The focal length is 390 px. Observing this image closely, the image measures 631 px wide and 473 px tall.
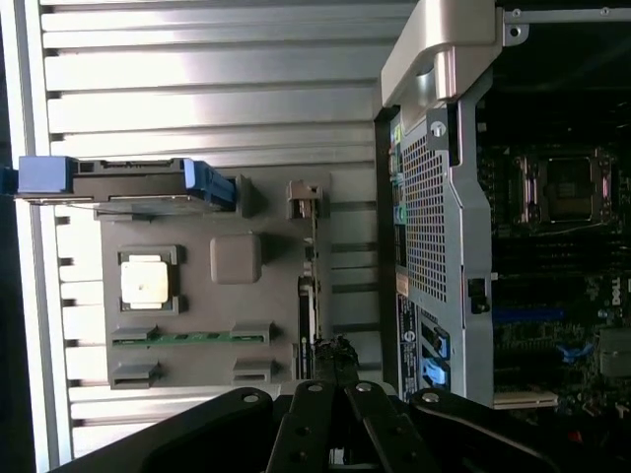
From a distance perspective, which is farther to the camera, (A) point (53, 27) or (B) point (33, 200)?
(A) point (53, 27)

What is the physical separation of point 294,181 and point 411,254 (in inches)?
4.78

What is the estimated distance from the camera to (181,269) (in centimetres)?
37.0

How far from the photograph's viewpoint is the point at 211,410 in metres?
0.094

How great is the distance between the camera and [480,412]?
95mm

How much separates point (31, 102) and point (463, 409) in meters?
0.450

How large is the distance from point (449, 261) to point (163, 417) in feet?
1.049

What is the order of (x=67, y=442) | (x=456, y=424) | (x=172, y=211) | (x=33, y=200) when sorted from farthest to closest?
1. (x=67, y=442)
2. (x=172, y=211)
3. (x=33, y=200)
4. (x=456, y=424)

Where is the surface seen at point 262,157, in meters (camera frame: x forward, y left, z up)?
(0.375, 0.050, 0.081)

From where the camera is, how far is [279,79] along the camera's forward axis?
0.373m

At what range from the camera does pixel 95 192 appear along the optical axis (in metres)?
0.219

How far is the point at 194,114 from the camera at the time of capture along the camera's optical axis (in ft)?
1.223

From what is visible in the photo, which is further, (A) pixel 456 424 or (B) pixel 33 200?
(B) pixel 33 200

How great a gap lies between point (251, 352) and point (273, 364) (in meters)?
0.024

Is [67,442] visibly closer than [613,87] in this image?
No

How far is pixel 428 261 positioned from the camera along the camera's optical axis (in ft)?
0.894

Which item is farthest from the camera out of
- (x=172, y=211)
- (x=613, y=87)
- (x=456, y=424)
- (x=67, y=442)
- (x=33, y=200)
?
(x=67, y=442)

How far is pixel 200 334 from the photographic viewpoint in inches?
14.35

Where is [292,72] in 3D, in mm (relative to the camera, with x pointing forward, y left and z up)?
(373, 22, 163)

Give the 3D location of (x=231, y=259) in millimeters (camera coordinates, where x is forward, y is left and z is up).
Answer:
(233, 50, -11)

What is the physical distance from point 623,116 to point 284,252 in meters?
0.344

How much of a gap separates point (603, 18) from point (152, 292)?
38.0 cm

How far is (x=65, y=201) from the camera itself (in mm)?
229
